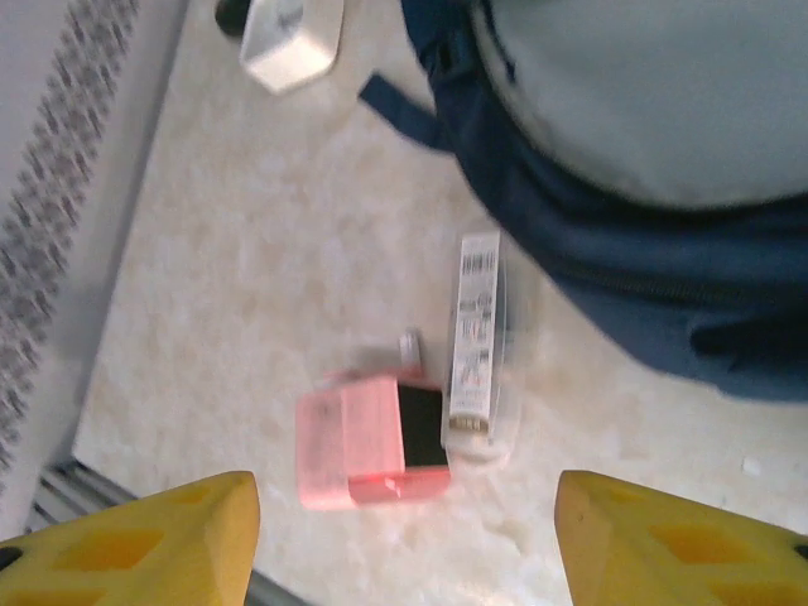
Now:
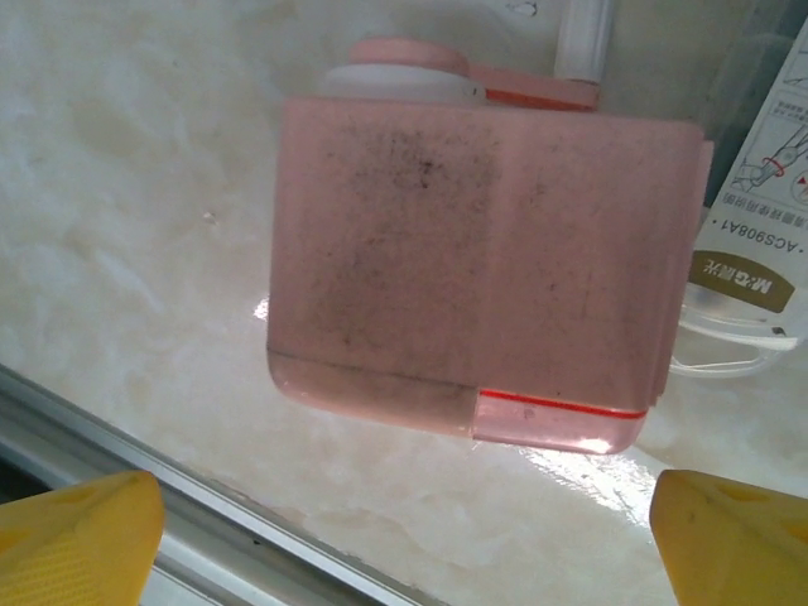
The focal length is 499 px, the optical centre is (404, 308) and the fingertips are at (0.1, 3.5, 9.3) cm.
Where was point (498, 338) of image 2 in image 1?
[349, 456]
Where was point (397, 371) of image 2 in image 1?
[326, 477]
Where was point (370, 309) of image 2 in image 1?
[317, 458]
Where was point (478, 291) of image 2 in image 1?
[342, 443]
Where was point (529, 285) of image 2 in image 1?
[354, 437]
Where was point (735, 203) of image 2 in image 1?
[458, 393]
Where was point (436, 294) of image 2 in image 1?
[333, 447]
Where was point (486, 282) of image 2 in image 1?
[344, 439]
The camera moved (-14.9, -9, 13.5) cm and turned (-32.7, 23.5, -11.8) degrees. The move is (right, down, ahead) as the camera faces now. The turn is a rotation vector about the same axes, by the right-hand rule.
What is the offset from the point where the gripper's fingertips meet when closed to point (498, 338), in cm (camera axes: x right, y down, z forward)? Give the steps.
Same point in image 1: (349, 456)
Lens distortion: small
With the camera's turn undone = (349, 456) rotated by (32.7, -23.5, 11.8) degrees = (110, 119)
Shift in x = 110 - 498 = -388 px
Pixels from centre = 110 - 404 = -294 px
Depth = (focal length * move right - pixels from centre * move ahead) / shift = (499 * (-14.9) - (-294) * 13.5) / (-388) = (-7435.1 - (-3969)) / (-388) = -3466.1 / (-388) = 8.9 cm
Right of the camera = (x - centre x) * depth / focal length = (498 - 404) * 8.9 / 499 = 1.7 cm
Down from the camera = (y - centre y) * depth / focal length = (338 - 308) * 8.9 / 499 = 0.5 cm
From the fingertips = (right, down, depth) - fingertips = (1.7, 0.5, 8.9) - (0.1, 3.5, 9.3) = (1.6, -3.0, -0.4) cm
Would closing now pinch that exact spot? no
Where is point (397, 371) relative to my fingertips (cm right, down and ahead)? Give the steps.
Same point in image 1: (326, 477)
Lens distortion: small
With the camera's turn undone = (326, 477) rotated by (32.7, -23.5, 11.8) degrees = (79, 137)
Shift in x = 79 - 397 = -318 px
Pixels from centre = 79 - 404 = -325 px
Depth = (focal length * move right - pixels from centre * move ahead) / shift = (499 * (-14.9) - (-325) * 13.5) / (-318) = (-7435.1 - (-4387.5)) / (-318) = -3047.6 / (-318) = 9.6 cm
Right of the camera = (x - centre x) * depth / focal length = (397 - 404) * 9.6 / 499 = -0.1 cm
Down from the camera = (y - centre y) * depth / focal length = (371 - 308) * 9.6 / 499 = 1.2 cm
From the fingertips = (right, down, depth) - fingertips = (-0.1, 1.2, 9.6) - (0.1, 3.5, 9.3) = (-0.2, -2.3, 0.3) cm
Would closing now pinch that exact spot? no
